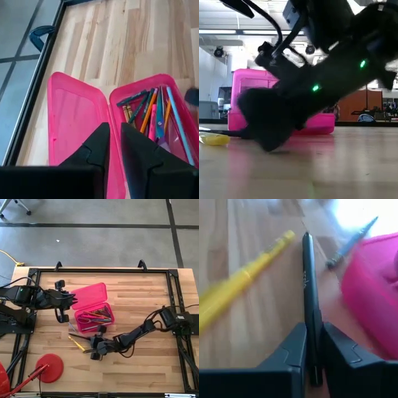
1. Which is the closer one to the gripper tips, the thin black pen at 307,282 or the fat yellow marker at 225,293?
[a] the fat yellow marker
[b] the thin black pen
b
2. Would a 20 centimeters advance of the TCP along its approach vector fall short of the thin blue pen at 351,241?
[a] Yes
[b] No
b
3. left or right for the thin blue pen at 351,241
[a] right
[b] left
a
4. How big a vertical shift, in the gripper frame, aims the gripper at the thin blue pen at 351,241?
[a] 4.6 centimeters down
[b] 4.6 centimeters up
b
